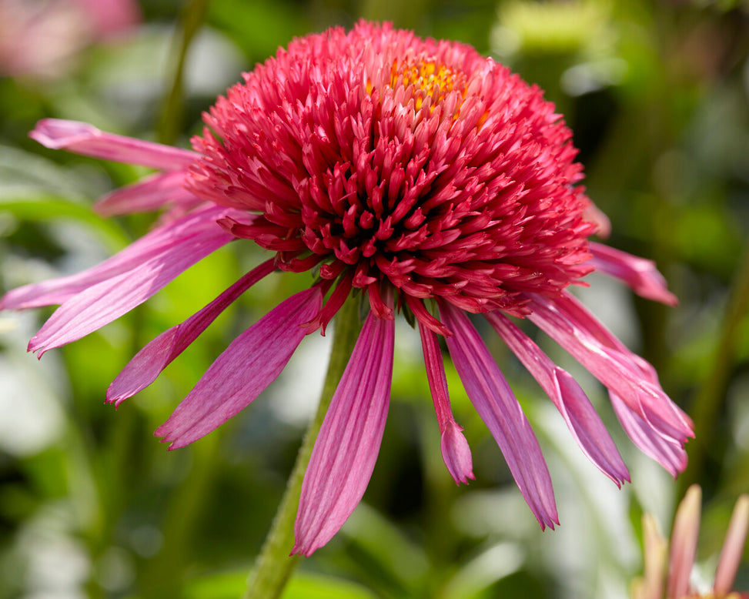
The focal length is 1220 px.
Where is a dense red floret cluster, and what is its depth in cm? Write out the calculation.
Pixel: (400, 171)
Edge pixels: (206, 115), (591, 226)
Span in pixels = sqrt((591 - 206)^2 + (226 - 115)^2) = 401 px
Real span ≈ 4.7 cm
Distance = focal length * real span / span in pixels = 1220 * 4.7 / 401 = 14.3 cm
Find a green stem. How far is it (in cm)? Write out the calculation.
Pixel: (285, 515)
Edge pixels: (260, 598), (357, 298)
Span in pixels = sqrt((357 - 260)^2 + (598 - 298)^2) = 315 px
Real span ≈ 3.8 cm
Distance = focal length * real span / span in pixels = 1220 * 3.8 / 315 = 14.7 cm
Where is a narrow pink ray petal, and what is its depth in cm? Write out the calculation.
Pixel: (347, 439)
Edge pixels: (308, 554), (391, 300)
Span in pixels = sqrt((391 - 308)^2 + (554 - 300)^2) = 267 px
Real span ≈ 2.9 cm
Distance = focal length * real span / span in pixels = 1220 * 2.9 / 267 = 13.3 cm
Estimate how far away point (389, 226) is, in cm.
14.0
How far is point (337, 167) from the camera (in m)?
0.14
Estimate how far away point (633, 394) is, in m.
0.14
